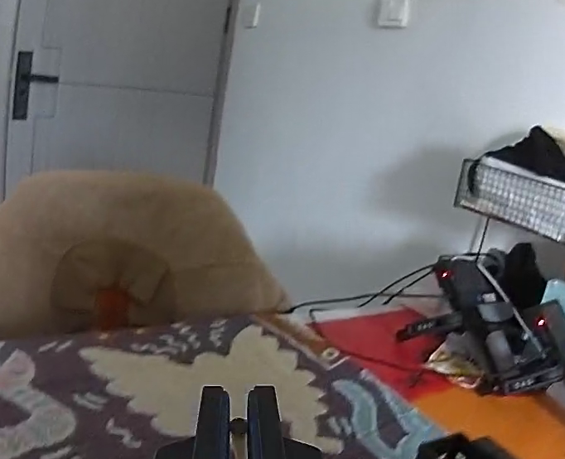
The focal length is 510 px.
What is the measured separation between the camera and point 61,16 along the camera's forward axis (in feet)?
4.813

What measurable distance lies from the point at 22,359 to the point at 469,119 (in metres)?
0.964

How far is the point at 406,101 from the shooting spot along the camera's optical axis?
1.193 m

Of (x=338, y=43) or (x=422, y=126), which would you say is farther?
(x=338, y=43)

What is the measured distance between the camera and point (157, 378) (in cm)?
54.1

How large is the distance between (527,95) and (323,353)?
673 mm

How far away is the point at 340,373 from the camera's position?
62.2 centimetres

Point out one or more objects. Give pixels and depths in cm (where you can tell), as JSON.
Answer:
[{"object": "tan chair", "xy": [107, 264], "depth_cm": 79.5}, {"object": "wooden chopstick", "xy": [239, 451]}, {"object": "orange cat mat", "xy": [529, 422], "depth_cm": 57.9}]

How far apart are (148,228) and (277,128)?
2.922 feet

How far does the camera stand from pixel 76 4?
1.484 m

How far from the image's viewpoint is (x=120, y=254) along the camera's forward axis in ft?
2.642

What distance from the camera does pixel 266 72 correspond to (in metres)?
1.674

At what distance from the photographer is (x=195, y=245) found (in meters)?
0.828

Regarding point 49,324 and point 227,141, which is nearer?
point 49,324

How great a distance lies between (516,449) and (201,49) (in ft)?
5.532

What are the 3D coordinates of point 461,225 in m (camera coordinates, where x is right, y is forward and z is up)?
(0.393, 1.071, 0.012)

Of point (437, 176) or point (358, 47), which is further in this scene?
point (358, 47)

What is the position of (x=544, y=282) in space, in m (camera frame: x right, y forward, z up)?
(0.432, 0.757, -0.079)
